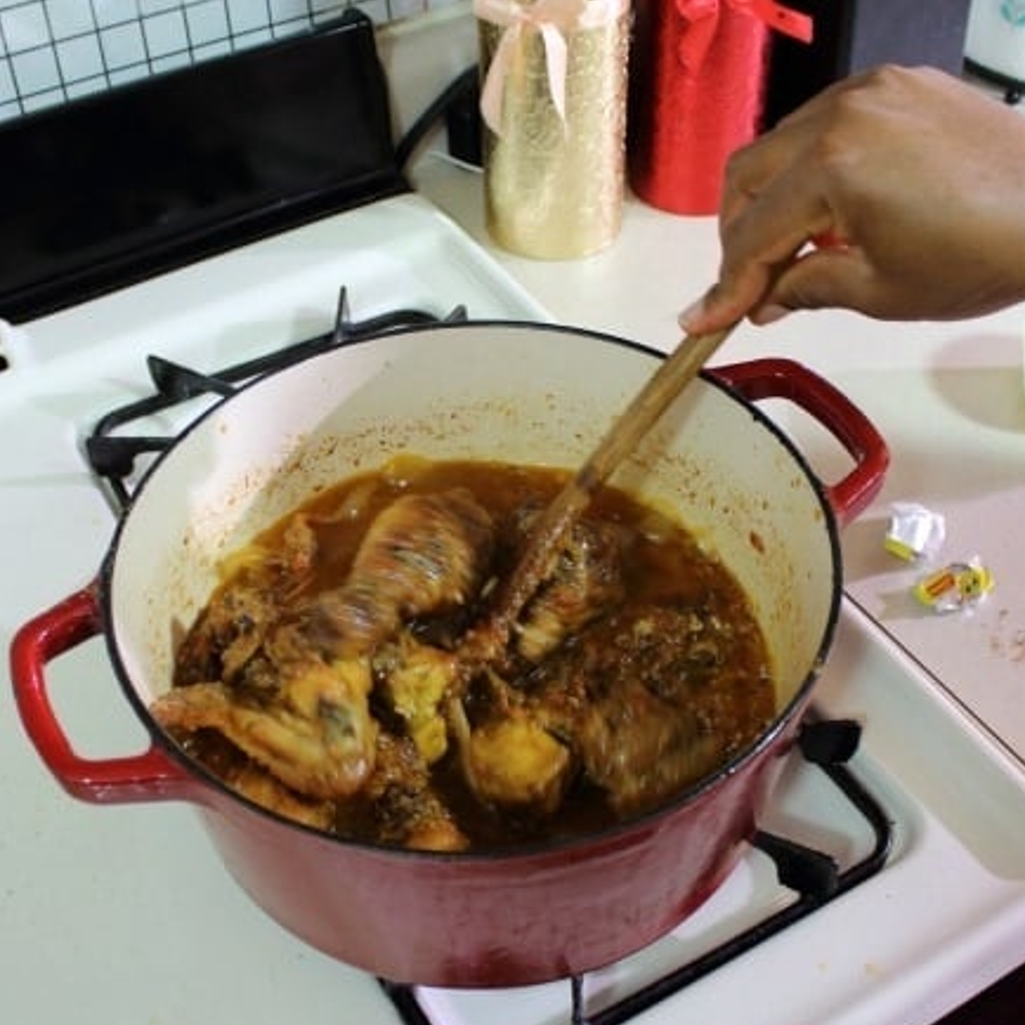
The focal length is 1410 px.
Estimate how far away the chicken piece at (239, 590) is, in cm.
79.2
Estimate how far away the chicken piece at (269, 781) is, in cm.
66.8
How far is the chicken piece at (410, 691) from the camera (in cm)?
71.9
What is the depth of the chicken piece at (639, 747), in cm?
67.8
